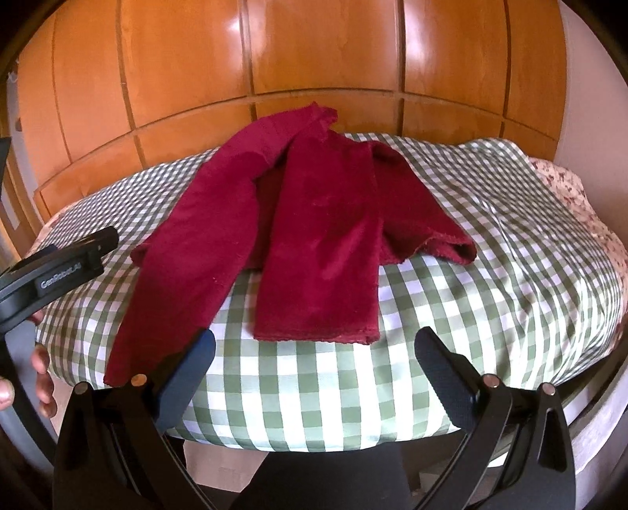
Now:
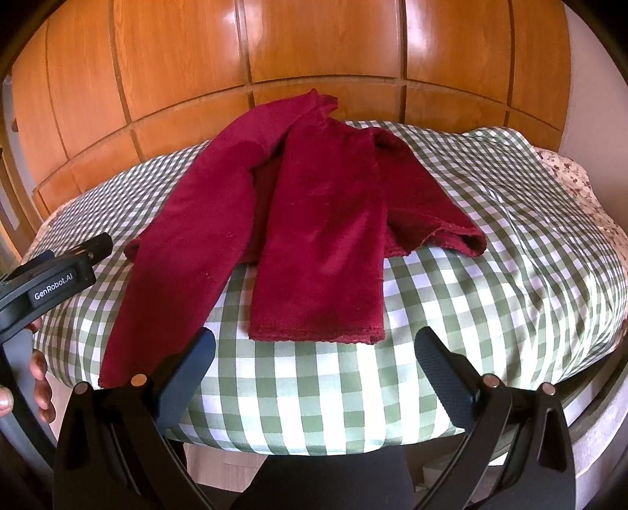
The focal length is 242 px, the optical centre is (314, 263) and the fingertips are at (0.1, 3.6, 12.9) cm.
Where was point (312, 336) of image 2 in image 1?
[312, 336]
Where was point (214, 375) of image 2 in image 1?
[219, 373]
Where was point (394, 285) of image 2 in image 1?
[388, 290]
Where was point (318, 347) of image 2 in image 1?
[318, 346]
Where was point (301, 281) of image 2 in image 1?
[303, 285]
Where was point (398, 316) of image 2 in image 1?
[392, 319]
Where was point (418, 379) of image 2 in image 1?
[411, 378]
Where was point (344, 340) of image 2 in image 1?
[342, 340]
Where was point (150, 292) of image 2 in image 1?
[157, 295]
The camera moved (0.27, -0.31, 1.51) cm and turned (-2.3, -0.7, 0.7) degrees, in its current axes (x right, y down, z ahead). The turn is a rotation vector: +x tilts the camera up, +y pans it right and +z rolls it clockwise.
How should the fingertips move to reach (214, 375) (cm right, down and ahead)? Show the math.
In image 1: (219, 373)
Lens distortion: too large to triangulate
Estimated depth ≈ 15.8 cm
Right of the camera ≈ -7.6 cm
Down from the camera ≈ 8.5 cm
From the fingertips = (right, down, depth) − fingertips = (-7.6, 8.5, 15.8) − (0.1, 3.6, 12.9) = (-7.7, 4.9, 2.9) cm
Would closing now pinch that exact spot? no
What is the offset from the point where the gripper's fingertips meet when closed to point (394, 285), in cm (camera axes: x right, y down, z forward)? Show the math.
In image 1: (388, 290)
Lens distortion: small
With the camera's turn undone = (388, 290) rotated by (2.3, 0.7, -0.7) degrees = (391, 279)
Shift in y = 279 − 285 = -6 px, too small to triangulate
Estimated depth ≈ 20.6 cm
Right of the camera ≈ 7.0 cm
Down from the camera ≈ 1.9 cm
From the fingertips = (right, down, depth) − fingertips = (7.0, 1.9, 20.6) − (0.1, 3.6, 12.9) = (6.9, -1.7, 7.7) cm
Would closing now pinch that exact spot? no
